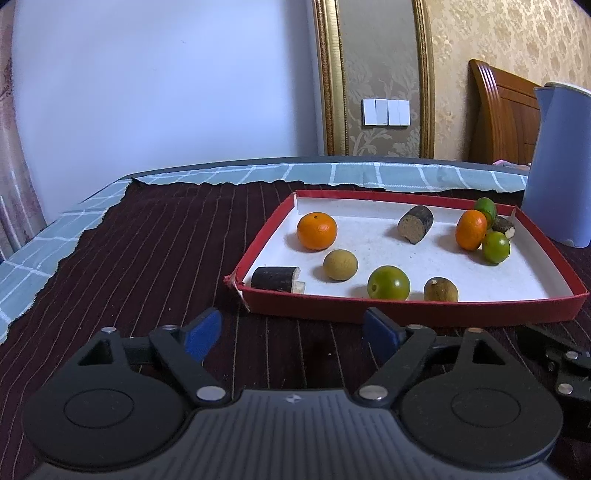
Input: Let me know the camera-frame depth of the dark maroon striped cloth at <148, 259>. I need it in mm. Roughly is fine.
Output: 312 mm
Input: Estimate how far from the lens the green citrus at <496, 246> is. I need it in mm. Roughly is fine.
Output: 227 mm
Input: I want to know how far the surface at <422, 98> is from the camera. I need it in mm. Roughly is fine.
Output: 778 mm
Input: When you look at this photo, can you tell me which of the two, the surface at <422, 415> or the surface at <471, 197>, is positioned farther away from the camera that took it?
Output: The surface at <471, 197>
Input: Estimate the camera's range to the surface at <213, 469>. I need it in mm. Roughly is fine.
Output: 36 mm
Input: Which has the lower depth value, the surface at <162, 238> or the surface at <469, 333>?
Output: The surface at <469, 333>
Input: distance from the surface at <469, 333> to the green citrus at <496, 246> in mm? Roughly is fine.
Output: 204 mm
